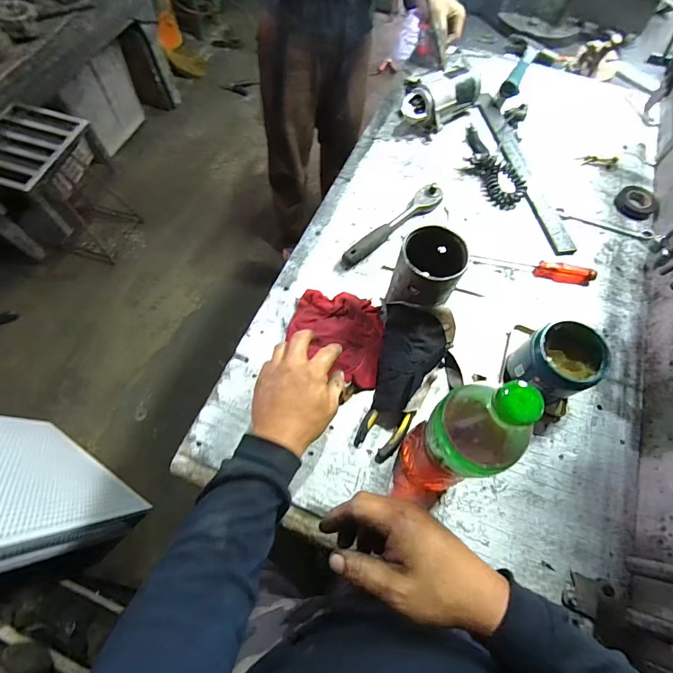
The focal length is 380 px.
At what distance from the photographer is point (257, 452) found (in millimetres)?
384

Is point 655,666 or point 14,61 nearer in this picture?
point 655,666

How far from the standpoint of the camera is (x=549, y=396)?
0.49 m

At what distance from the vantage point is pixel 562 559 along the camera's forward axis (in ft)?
1.50

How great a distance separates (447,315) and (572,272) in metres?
0.27

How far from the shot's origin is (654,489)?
0.47 meters

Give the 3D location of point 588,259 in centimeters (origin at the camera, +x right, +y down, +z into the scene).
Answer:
(44.4, -13.6, 66.3)

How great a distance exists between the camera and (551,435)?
0.52 m

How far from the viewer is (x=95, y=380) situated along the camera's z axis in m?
1.43

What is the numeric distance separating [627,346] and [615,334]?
24 millimetres

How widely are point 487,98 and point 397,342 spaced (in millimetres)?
655

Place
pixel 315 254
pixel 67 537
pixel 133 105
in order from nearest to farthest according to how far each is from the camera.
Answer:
pixel 315 254
pixel 67 537
pixel 133 105

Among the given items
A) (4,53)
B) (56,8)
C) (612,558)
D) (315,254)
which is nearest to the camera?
(612,558)

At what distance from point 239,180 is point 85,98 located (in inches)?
27.47

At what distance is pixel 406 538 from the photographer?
0.30 metres

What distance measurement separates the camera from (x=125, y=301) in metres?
1.60

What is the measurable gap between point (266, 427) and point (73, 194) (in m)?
1.75

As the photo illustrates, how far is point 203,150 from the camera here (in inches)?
75.83

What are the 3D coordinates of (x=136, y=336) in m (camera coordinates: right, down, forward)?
(-0.796, -0.001, 1.494)

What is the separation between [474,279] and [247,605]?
0.55 metres

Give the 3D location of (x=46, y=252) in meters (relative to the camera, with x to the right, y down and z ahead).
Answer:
(-1.225, -0.353, 1.585)

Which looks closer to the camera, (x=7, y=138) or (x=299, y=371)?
(x=299, y=371)

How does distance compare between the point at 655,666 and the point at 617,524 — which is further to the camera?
the point at 617,524
